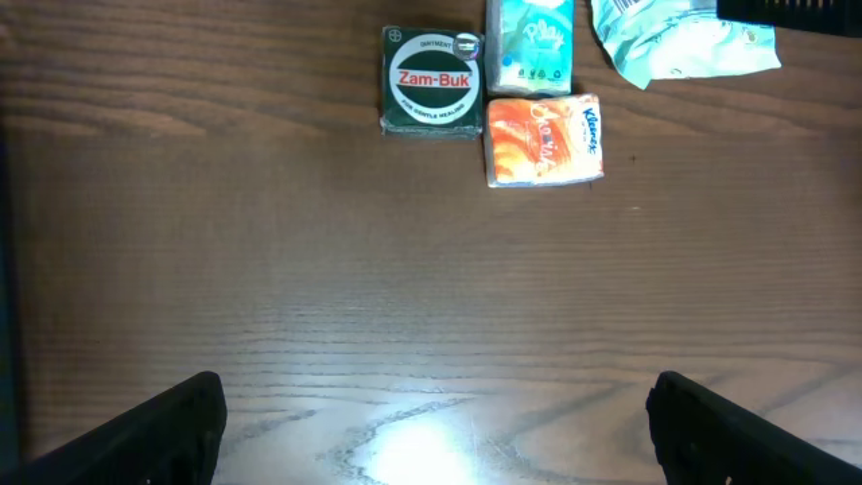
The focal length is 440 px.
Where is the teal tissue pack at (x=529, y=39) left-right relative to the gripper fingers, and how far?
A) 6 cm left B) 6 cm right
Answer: B
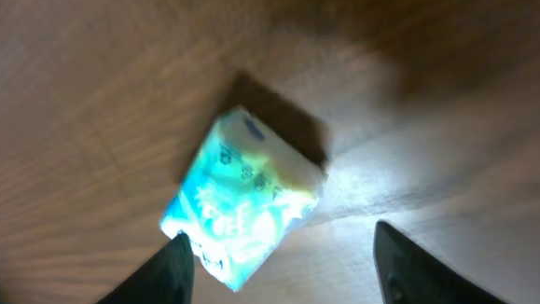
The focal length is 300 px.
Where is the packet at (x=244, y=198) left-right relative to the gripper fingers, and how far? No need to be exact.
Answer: 1 cm left
